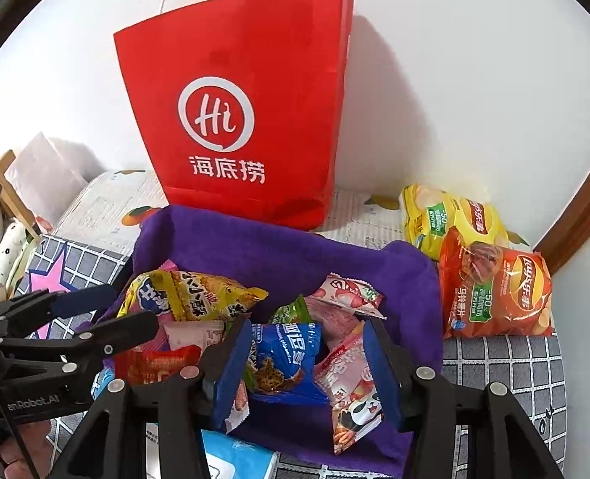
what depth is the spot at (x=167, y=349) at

Its depth is about 184 mm.

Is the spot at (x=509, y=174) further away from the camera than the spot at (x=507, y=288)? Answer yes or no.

yes

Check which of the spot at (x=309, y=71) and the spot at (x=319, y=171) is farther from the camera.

It's the spot at (x=319, y=171).

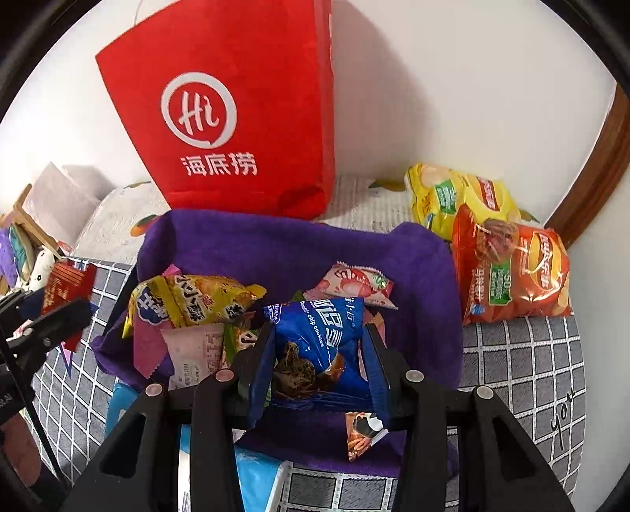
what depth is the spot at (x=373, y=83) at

Its depth is about 224 mm.

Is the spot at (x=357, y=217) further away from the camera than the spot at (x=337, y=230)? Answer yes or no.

yes

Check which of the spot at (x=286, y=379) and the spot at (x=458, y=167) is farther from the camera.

It's the spot at (x=458, y=167).

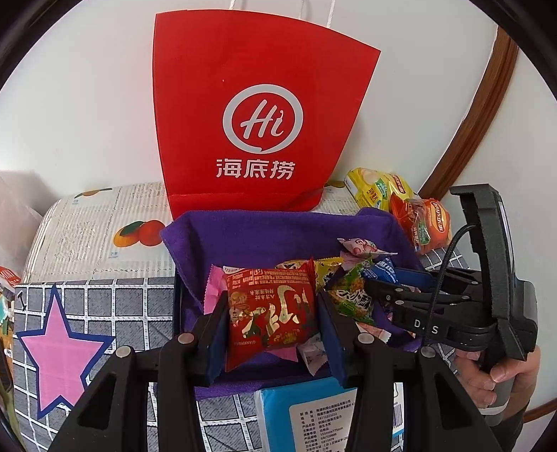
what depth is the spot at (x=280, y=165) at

Its depth is about 262 mm.

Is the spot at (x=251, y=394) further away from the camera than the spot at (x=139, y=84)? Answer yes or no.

no

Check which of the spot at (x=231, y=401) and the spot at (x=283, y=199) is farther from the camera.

It's the spot at (x=283, y=199).

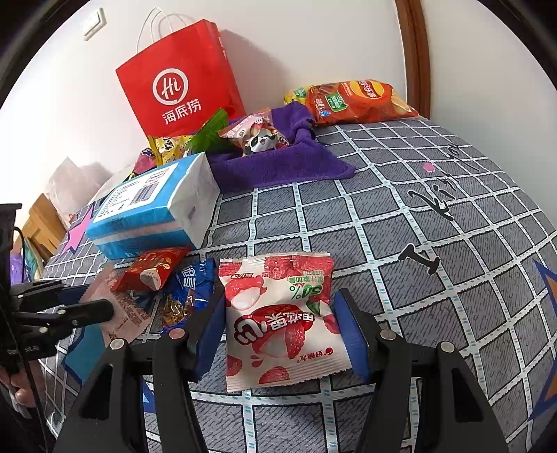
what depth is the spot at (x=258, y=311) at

Its depth is about 100 mm.

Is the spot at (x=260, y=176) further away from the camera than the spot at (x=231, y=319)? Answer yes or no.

yes

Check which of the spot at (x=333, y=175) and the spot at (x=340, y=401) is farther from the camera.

It's the spot at (x=333, y=175).

